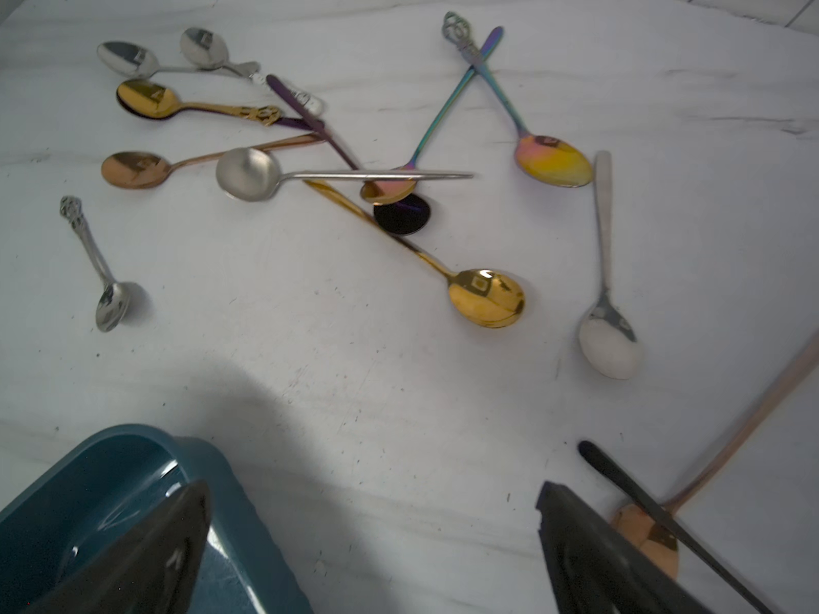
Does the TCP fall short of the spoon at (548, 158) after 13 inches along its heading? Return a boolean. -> False
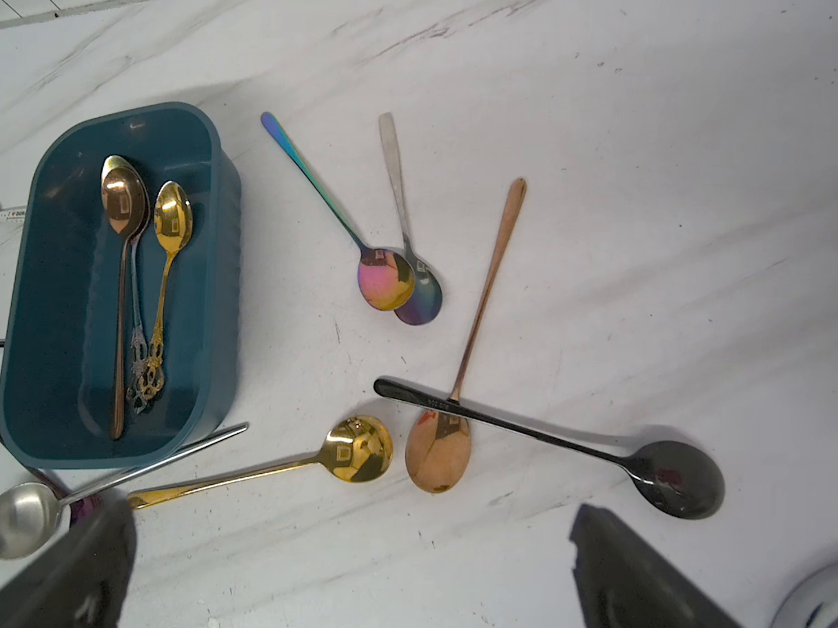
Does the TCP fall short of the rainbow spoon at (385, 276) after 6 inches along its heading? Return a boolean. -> True
